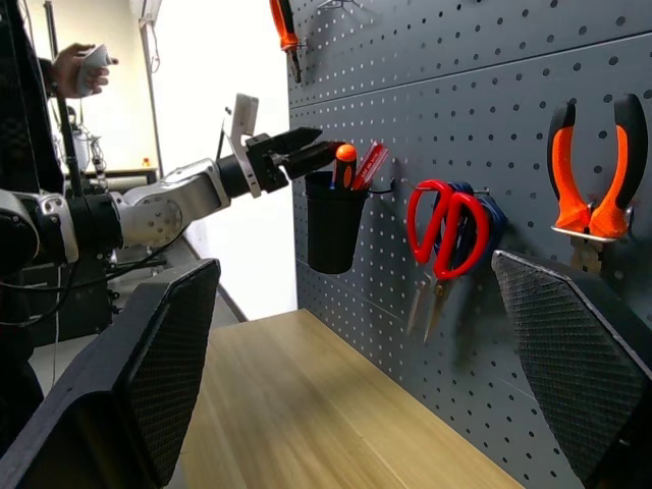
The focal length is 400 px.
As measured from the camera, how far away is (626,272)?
0.874ft

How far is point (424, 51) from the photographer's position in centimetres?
40.5

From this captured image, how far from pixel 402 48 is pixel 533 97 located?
0.580 ft

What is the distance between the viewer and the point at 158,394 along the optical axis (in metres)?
0.067

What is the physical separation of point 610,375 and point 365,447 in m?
0.434

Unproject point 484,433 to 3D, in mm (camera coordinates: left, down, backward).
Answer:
(-173, 198, -417)

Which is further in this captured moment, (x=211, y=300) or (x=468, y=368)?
(x=468, y=368)

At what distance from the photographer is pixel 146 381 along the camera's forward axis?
0.063 meters

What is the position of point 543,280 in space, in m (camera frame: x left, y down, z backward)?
(-0.047, 0.007, -0.083)

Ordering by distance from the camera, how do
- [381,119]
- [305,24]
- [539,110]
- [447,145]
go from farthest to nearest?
1. [305,24]
2. [381,119]
3. [447,145]
4. [539,110]

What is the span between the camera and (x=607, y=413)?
0.065 metres

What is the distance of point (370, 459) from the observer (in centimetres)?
42.9

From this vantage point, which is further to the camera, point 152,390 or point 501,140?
point 501,140

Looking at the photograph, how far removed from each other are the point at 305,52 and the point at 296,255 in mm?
374

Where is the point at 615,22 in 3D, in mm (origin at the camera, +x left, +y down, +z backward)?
(-189, -142, -252)

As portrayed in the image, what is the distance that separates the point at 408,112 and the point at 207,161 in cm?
22.9

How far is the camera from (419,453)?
1.419 feet

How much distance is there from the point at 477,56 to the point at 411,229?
0.550ft

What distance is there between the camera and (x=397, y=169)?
0.470 meters

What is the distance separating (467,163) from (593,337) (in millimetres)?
336

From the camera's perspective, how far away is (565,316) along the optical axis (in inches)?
2.95

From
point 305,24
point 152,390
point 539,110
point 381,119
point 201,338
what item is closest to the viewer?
point 152,390

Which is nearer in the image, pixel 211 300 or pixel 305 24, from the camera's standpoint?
pixel 211 300
